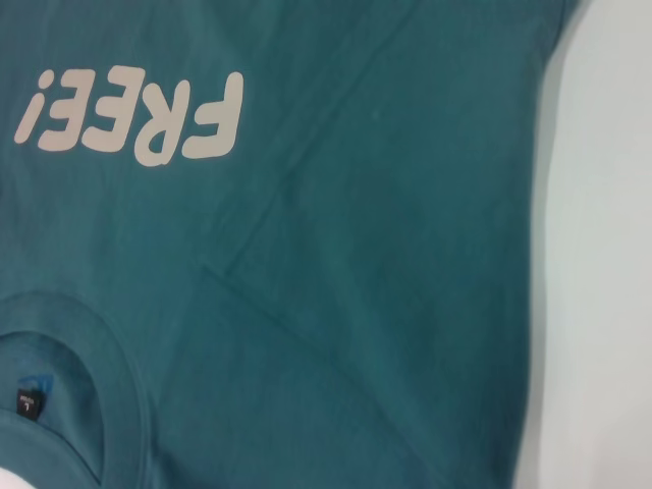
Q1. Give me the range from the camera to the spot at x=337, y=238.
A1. ~11.2 inches

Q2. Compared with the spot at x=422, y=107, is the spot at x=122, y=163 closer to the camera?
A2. No

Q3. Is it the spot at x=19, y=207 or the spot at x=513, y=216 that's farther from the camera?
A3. The spot at x=19, y=207

